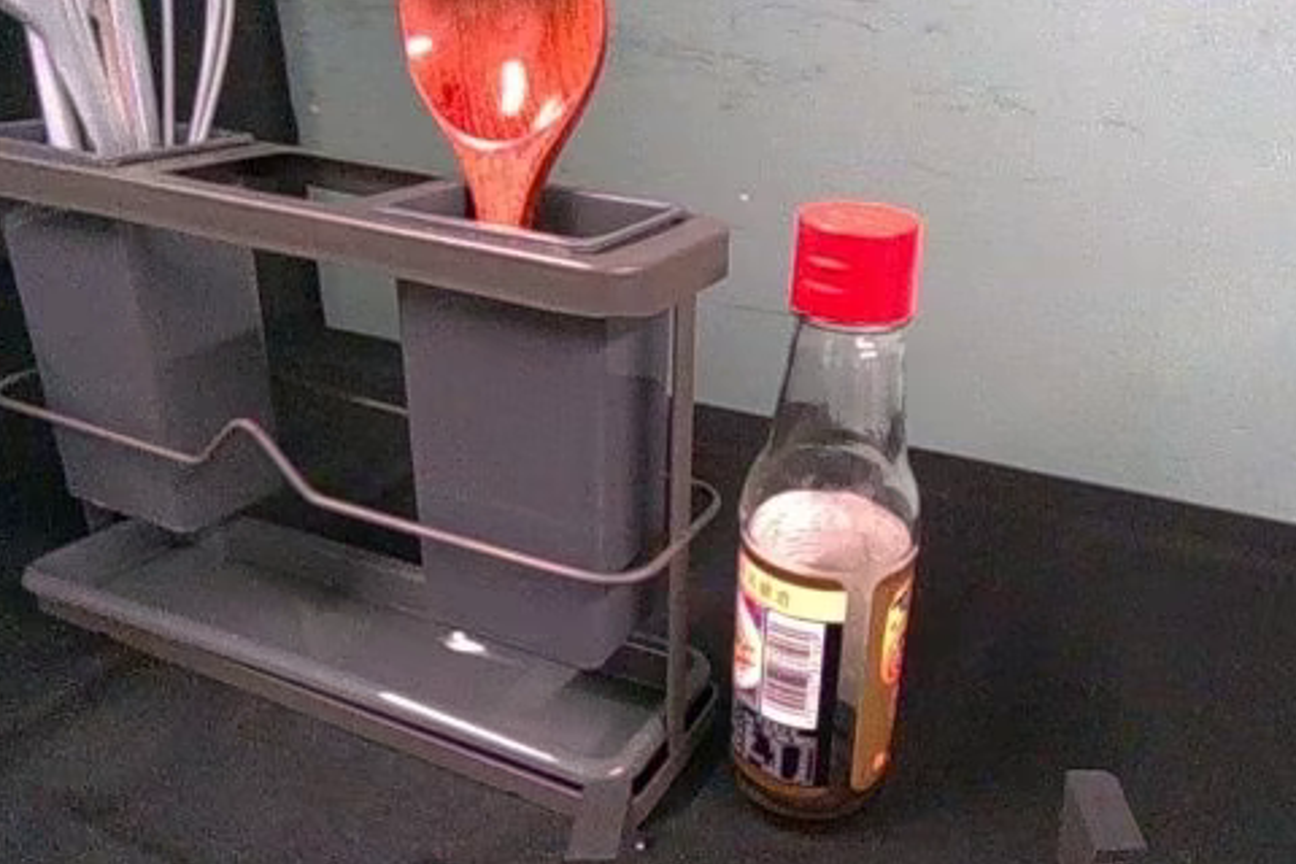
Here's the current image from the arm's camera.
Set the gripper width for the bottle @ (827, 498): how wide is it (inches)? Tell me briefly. About 1.8 inches.
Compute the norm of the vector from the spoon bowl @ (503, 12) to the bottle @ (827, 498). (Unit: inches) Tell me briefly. About 6.1 inches.
